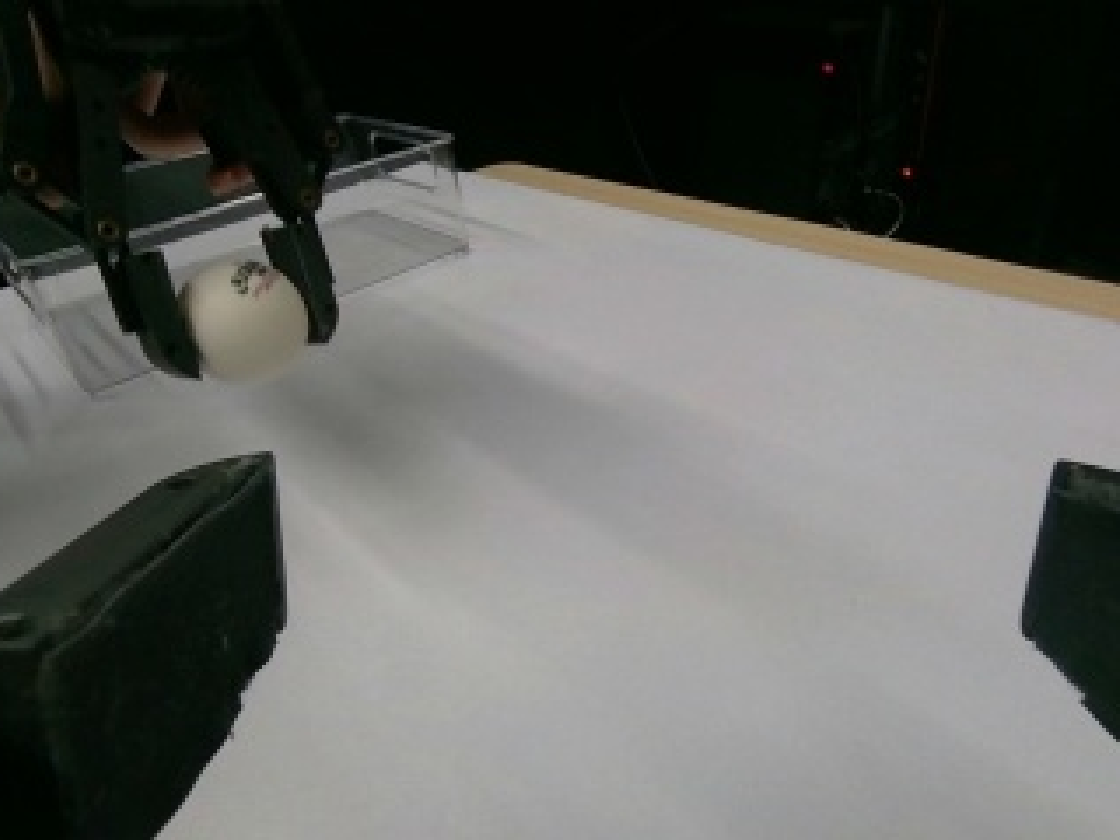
Operator: Jaw opening for the ping-pong ball, in millimeters? Reply in plain English.
Robot: The ping-pong ball is roughly 33 mm across.
Operator: Depth reading at the ping-pong ball, in millimeters? Reply in plain English.
Robot: In camera coordinates, the ping-pong ball has a depth of 230 mm.
